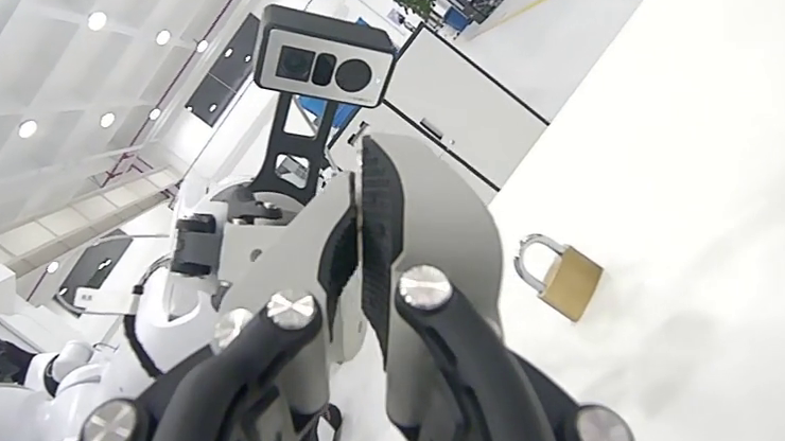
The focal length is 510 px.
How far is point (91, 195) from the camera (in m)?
6.243
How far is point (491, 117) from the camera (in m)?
2.356
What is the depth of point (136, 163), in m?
6.547
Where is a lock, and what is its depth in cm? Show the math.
Location: (563, 278)
Edges: (539, 297), (572, 247)
Span in the image = sqrt((572 - 539)**2 + (297 - 247)**2) = 60 px
Real span ~ 4.3 cm
Distance from the camera = focal length * real span / span in the image = 510 * 4.3 / 60 = 36.5 cm
